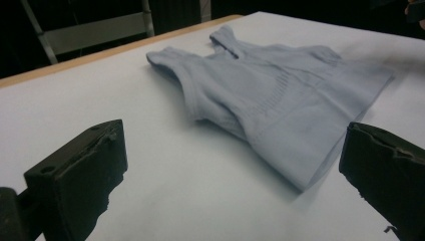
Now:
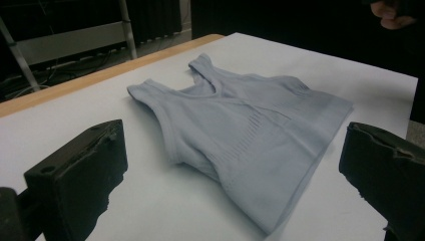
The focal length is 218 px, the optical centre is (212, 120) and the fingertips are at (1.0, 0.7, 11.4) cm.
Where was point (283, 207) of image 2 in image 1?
[318, 165]
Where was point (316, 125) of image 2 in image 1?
[353, 87]
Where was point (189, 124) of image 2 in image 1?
[212, 80]
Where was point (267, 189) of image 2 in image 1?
[299, 145]
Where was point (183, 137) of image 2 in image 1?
[205, 91]
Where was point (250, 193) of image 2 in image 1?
[280, 147]
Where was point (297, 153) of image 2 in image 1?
[331, 114]
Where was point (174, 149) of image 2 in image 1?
[195, 102]
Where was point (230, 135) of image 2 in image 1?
[255, 92]
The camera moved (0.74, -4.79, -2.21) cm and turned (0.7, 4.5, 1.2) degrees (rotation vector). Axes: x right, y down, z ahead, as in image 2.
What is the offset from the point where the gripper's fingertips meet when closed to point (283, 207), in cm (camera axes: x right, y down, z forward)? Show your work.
In image 1: (318, 165)
Lens distortion: small
Corrected for the turn = (318, 165) rotated by (-0.7, -4.5, -1.2) degrees = (299, 164)
Parallax in y = 164 - 207 = -43 px
Pixels from centre = 164 - 120 = 44 px
Depth = (focal length * move down - pixels from centre * move ahead) / parallax = (218 * (-4.79) - 44 * (-2.21)) / (-43) = (-1044.22 - (-97.24)) / (-43) = -946.98 / (-43) = 22.0 cm
Right of the camera = (x - centre x) * depth / focal length = (283 - 212) * 22.0 / 218 = 7.2 cm
Down from the camera = (y - centre y) * depth / focal length = (207 - 120) * 22.0 / 218 = 8.8 cm
From the fingertips = (right, down, depth) - fingertips = (7.2, 8.8, 22.0) - (1.0, 0.7, 11.4) = (6.2, 8.1, 10.6) cm
Between the fingers? no
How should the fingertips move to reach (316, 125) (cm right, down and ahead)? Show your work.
In image 1: (353, 87)
Lens distortion: small
Corrected for the turn = (353, 87) rotated by (-0.7, -4.5, -1.2) degrees = (329, 89)
Parallax in y = 89 - 125 = -36 px
Pixels from centre = 89 - 120 = -31 px
Depth = (focal length * move down - pixels from centre * move ahead) / parallax = (218 * (-4.79) - (-31) * (-2.21)) / (-36) = (-1044.22 - 68.51) / (-36) = -1112.73 / (-36) = 30.9 cm
Right of the camera = (x - centre x) * depth / focal length = (316 - 212) * 30.9 / 218 = 14.7 cm
Down from the camera = (y - centre y) * depth / focal length = (125 - 120) * 30.9 / 218 = 0.7 cm
From the fingertips = (right, down, depth) - fingertips = (14.7, 0.7, 30.9) - (1.0, 0.7, 11.4) = (13.7, 0.0, 19.5) cm
Between the fingers? no
